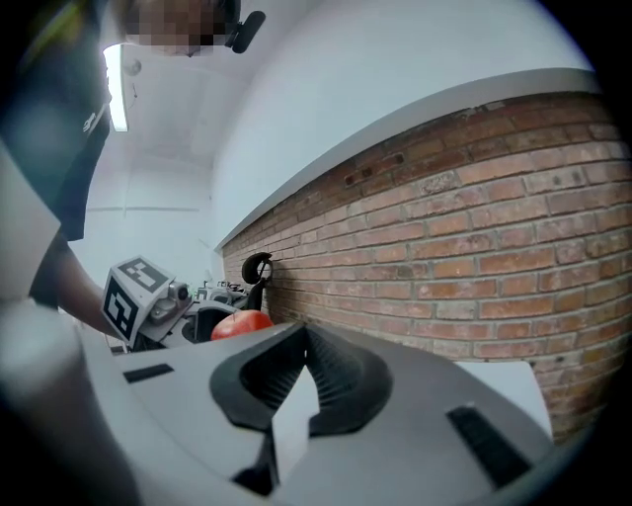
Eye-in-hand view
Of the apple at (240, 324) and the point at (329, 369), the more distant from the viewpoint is the apple at (240, 324).
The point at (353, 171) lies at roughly 50.3 centimeters from the camera.
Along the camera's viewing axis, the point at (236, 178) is 105.4 centimeters out.
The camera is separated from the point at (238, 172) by 101.6 centimeters.
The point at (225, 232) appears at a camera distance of 130.3 centimeters.
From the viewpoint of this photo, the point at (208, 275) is 190.5 centimeters away.
